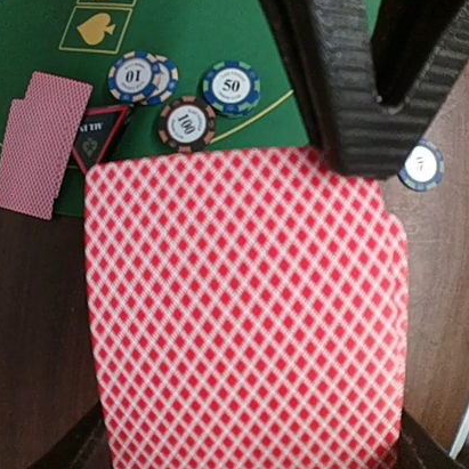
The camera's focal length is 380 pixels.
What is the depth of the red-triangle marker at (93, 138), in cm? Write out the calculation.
Real span ≈ 5.0 cm
Endpoints: (78, 169), (110, 106)
Span in the image = √((110 - 78)² + (169 - 106)²) = 71 px
Depth = focal length · real span / span in the image = 380 · 5.0 / 71 = 26.8 cm
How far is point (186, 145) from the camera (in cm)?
25.3
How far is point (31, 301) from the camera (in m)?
0.267
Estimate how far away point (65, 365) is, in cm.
26.4
